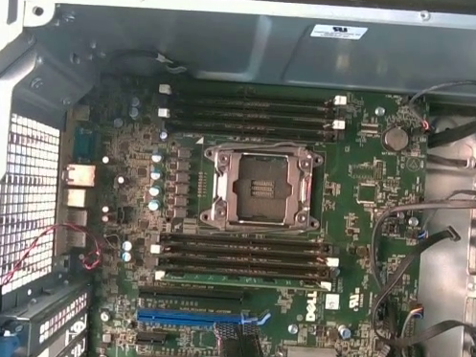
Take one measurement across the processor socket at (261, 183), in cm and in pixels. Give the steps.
Real size: about 7.2 cm
Endpoints: (261, 145), (261, 228)
Apparent size = 228 - 145 = 83 px
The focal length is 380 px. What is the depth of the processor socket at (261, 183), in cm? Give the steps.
Distance from the camera = focal length * real size / apparent size = 380 * 7.2 / 83 = 33.0 cm
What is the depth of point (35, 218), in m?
0.27
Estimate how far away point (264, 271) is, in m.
0.33
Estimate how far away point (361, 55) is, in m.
0.26
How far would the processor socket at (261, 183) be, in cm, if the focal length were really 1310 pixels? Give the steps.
Distance from the camera = focal length * real size / apparent size = 1310 * 7.2 / 83 = 113.6 cm
